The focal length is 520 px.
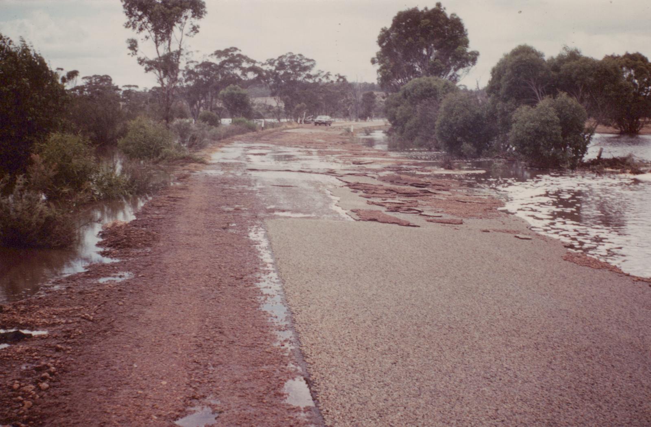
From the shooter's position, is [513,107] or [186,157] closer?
[186,157]

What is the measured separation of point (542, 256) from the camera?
833 cm

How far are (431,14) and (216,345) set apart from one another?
165 ft

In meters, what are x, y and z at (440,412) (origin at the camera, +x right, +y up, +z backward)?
(0.81, -1.41, -3.70)

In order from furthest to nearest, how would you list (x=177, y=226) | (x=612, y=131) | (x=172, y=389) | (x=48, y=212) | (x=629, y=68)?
(x=612, y=131) → (x=629, y=68) → (x=177, y=226) → (x=48, y=212) → (x=172, y=389)

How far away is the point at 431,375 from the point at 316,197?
979 cm

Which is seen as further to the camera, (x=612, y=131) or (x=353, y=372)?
(x=612, y=131)

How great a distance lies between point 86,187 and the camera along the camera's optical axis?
1113 centimetres

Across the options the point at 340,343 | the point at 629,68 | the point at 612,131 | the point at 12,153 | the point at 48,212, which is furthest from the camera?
the point at 612,131

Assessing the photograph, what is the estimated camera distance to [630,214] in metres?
12.9

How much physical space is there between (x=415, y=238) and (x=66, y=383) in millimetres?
6534

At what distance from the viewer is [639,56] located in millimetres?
57688

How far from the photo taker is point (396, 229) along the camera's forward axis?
10195mm

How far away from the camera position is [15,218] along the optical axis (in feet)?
25.8

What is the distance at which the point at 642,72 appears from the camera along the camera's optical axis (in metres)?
48.0

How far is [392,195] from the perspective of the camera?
14594 millimetres

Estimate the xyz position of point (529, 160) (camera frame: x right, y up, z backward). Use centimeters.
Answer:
(1037, 268, -2659)

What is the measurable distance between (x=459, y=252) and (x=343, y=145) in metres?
28.3

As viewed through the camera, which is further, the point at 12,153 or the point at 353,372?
the point at 12,153

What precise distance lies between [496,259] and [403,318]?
3.17m

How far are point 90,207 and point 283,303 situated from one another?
26.6ft

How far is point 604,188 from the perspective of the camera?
60.5 ft

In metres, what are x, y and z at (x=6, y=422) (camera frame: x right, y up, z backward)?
(-2.11, -1.38, -3.45)
